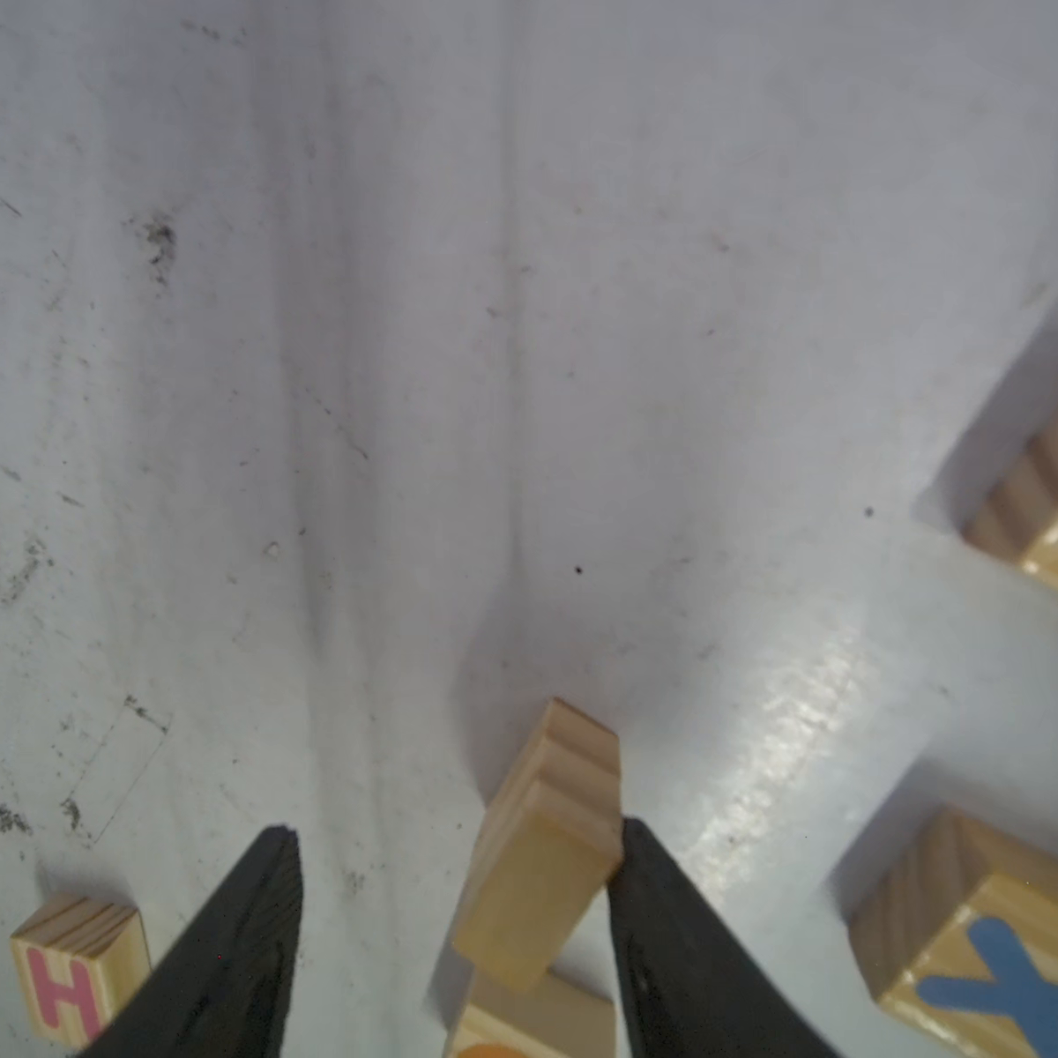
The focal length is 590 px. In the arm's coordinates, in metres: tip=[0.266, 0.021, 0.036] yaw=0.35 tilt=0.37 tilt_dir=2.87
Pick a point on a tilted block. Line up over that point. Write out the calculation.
Tilted block: pixel (546, 851)
Spot straight below the gripper: (490, 757)
Offset right in the picture ~ 0.015 m
Offset up in the picture ~ 0.007 m, ignoring height (the point only appears below the landing spot because of the viewpoint)
Picture right, in the arm's axes = (cos(yaw), sin(yaw)) = (cos(0.35), sin(0.35)) = (0.939, 0.343)
Picture up, in the arm's axes = (-sin(yaw), cos(yaw)) = (-0.343, 0.939)
Move = offset right * picture right + offset up * picture up = 0.015 * (0.939, 0.343) + 0.007 * (-0.343, 0.939) = (0.012, 0.012) m
New position = tip + move = (0.266, 0.021) + (0.012, 0.012) = (0.278, 0.033) m
Distance to move = sqrt(0.012**2 + 0.012**2) = 0.017 m
Lined up before the move (within 0.02 m)? 0.017 < 0.02, so yes
